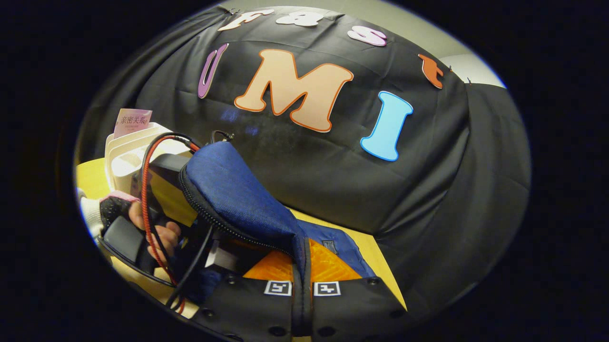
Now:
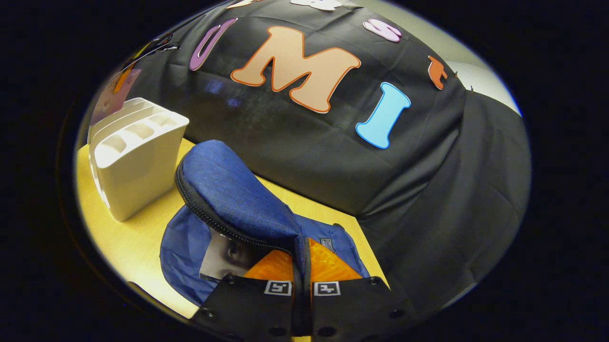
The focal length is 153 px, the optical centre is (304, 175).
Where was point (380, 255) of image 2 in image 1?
[401, 271]
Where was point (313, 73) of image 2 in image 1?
[309, 93]
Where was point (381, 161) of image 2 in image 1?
[392, 174]
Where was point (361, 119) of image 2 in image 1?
[364, 133]
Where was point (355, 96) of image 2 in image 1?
[354, 110]
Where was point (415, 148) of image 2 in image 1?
[426, 155]
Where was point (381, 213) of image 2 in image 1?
[400, 228]
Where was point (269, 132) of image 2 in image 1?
[275, 156]
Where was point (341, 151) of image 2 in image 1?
[350, 169]
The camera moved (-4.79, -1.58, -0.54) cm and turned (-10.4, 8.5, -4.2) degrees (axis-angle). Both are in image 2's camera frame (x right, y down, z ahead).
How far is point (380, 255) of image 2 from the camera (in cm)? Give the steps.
Same point in image 1: (401, 271)
Lens distortion: too large to triangulate
Depth ≈ 72.2 cm
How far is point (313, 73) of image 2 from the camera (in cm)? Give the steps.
Same point in image 1: (309, 93)
Lens distortion: too large to triangulate
Depth ≈ 39.0 cm
